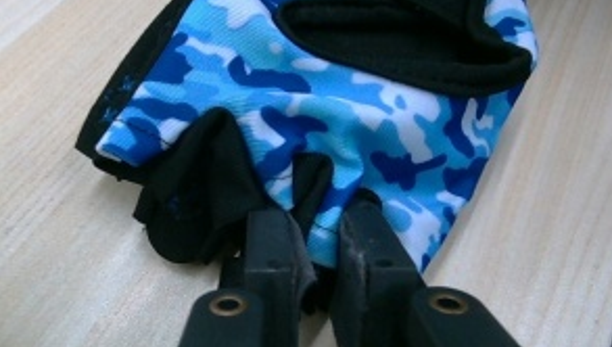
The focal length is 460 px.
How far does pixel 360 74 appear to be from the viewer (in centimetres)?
9.2

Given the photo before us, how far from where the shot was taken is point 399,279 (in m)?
0.071

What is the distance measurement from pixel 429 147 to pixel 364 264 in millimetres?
33

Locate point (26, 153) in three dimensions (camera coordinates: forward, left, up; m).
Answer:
(0.122, 0.079, 0.006)

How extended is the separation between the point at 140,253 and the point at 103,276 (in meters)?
0.011

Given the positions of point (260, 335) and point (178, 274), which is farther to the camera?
point (178, 274)

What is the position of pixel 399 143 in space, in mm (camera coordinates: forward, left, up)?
(94, -19, 6)

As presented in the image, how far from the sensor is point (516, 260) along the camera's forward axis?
0.123 meters

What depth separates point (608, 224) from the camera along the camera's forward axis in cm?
13.1

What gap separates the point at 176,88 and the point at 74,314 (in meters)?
0.062

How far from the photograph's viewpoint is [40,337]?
3.91 inches

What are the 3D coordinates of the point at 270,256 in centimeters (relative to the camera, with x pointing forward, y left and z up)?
(7.3, 0.6, -1.3)

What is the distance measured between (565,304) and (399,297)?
0.071 m

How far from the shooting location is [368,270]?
71 millimetres

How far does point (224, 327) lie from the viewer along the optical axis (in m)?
0.061

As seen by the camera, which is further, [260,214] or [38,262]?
[38,262]

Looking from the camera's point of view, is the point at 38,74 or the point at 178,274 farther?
the point at 38,74

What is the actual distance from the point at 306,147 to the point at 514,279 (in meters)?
0.070

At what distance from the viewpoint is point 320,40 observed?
0.097 m

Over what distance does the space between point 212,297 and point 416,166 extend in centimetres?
5.1

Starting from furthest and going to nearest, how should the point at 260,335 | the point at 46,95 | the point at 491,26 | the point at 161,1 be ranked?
1. the point at 161,1
2. the point at 46,95
3. the point at 491,26
4. the point at 260,335

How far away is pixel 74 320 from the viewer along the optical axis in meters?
0.102

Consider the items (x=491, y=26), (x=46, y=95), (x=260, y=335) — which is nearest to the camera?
(x=260, y=335)
